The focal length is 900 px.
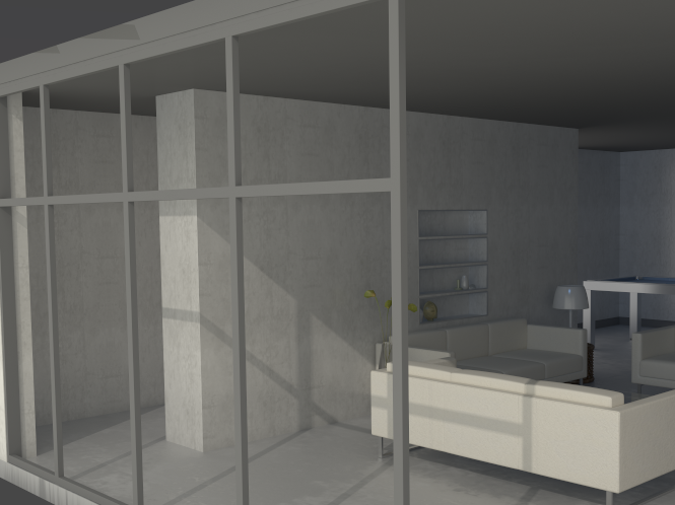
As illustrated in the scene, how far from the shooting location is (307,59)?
5.04m

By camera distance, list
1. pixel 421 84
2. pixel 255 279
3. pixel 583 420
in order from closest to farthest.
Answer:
pixel 583 420 → pixel 421 84 → pixel 255 279

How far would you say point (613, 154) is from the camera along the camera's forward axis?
12730mm

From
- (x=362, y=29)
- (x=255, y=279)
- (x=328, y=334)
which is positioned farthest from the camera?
(x=328, y=334)

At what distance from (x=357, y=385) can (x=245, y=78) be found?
2.75m

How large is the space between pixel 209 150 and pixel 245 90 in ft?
1.58

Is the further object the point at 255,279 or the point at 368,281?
the point at 368,281

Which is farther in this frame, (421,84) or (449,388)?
(421,84)

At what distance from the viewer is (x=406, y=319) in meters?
3.32

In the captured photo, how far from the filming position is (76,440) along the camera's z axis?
6.68 meters

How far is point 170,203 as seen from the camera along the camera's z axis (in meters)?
6.45

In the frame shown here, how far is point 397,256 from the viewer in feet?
10.8

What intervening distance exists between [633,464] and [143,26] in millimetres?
3413

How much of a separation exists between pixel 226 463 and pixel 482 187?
3673mm

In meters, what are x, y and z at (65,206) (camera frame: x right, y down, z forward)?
(-2.17, -0.37, 7.31)

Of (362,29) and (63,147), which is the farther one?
(63,147)

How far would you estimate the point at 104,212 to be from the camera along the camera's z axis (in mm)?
7533

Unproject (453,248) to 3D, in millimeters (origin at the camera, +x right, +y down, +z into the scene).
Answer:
(1073, -33, 8306)

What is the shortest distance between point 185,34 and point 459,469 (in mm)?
3166

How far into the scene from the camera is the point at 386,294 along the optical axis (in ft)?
24.4

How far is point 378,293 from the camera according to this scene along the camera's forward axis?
7372 millimetres

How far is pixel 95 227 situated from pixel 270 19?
13.5 ft

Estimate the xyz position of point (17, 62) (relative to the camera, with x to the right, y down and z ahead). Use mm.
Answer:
(-1969, -1172, 5689)
